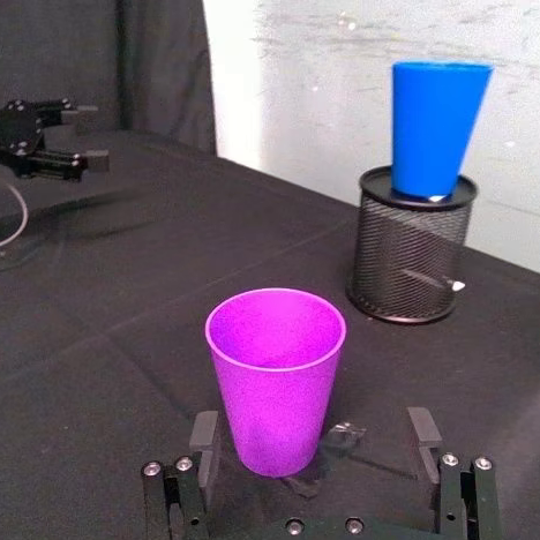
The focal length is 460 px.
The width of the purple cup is 2.1 in.
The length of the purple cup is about 3.6 in.
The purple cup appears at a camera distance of 9.9 in.
